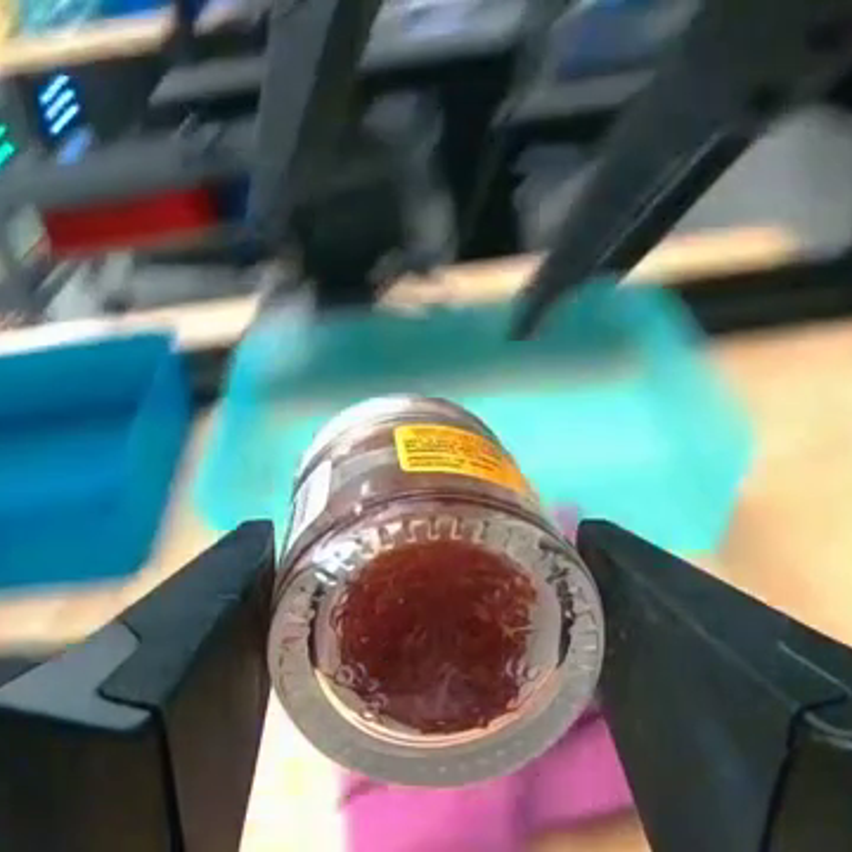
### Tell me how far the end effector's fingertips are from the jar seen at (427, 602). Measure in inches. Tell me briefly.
The Euclidean distance from the gripper fingertips to the jar seen at (427, 602) is 1.0 inches.

